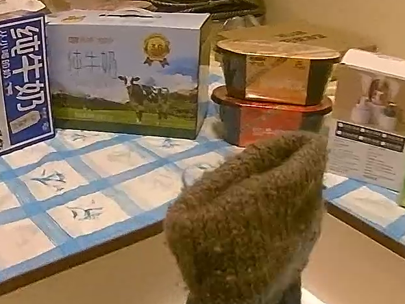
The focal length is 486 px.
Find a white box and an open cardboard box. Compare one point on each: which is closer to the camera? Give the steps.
White box: at (377, 125), depth ≈ 70.3 cm
Open cardboard box: at (374, 274), depth ≈ 44.3 cm
Comparison: 44.3 < 70.3
Answer: open cardboard box
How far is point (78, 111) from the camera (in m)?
0.843
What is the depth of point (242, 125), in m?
0.818
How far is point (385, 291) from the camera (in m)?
0.437
